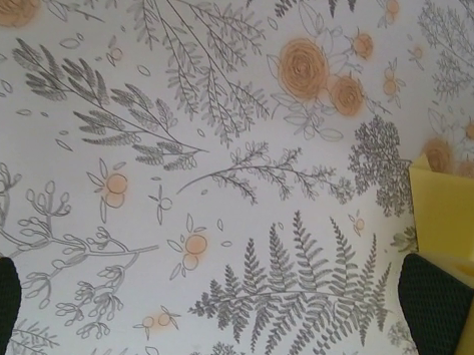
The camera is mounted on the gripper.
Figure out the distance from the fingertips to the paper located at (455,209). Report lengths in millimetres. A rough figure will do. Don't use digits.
two hundred seventy-one millimetres

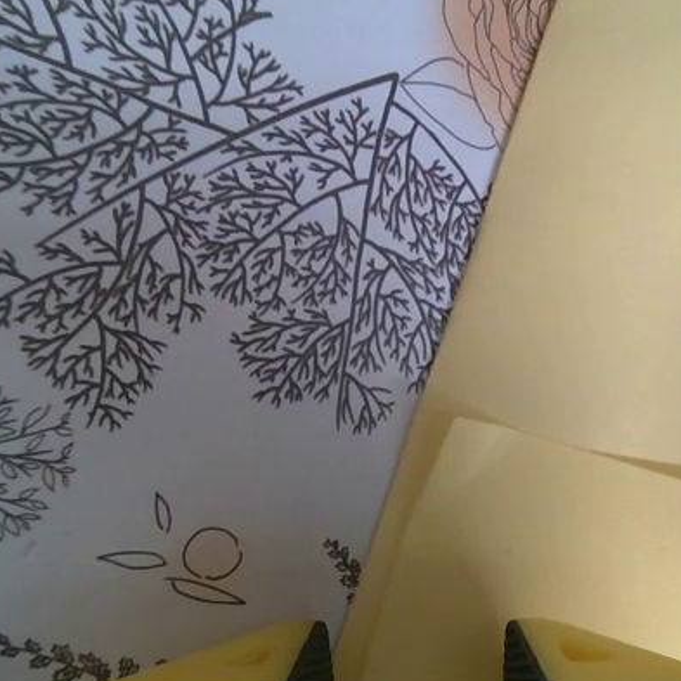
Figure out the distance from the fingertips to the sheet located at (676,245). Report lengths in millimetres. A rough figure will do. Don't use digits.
seventy-six millimetres

